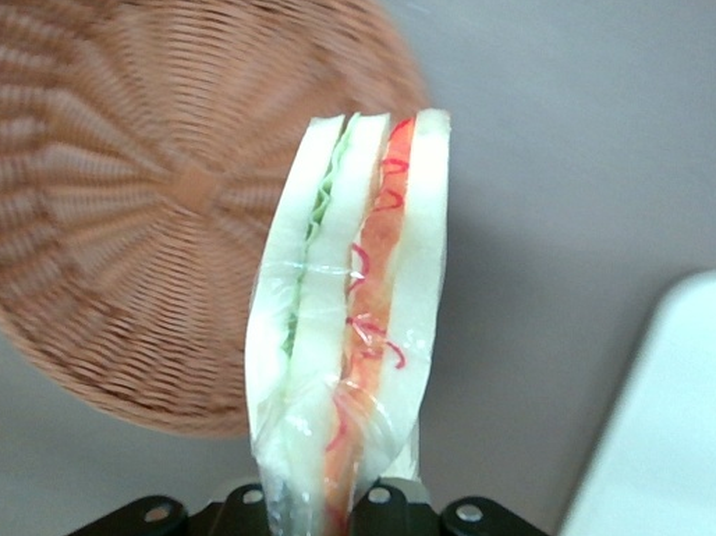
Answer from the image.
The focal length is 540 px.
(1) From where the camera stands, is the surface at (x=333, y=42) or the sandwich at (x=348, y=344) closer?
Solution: the sandwich at (x=348, y=344)
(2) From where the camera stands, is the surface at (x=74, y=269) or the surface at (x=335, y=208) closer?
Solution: the surface at (x=335, y=208)
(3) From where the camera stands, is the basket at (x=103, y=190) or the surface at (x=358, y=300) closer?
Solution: the surface at (x=358, y=300)
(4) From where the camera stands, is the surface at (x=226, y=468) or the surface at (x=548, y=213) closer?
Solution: the surface at (x=548, y=213)
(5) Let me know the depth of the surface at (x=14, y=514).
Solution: 443 millimetres
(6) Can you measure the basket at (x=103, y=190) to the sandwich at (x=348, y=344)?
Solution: 275 millimetres
